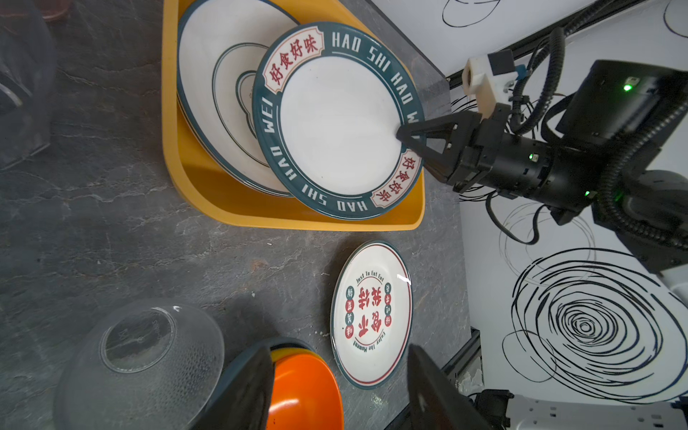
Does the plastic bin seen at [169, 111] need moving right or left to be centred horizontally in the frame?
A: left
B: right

B: right

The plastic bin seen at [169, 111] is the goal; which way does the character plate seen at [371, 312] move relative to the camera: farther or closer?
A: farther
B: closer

B: closer

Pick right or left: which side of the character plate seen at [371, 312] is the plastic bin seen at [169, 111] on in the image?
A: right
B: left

B: left

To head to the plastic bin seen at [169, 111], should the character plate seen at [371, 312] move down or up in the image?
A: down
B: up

B: up

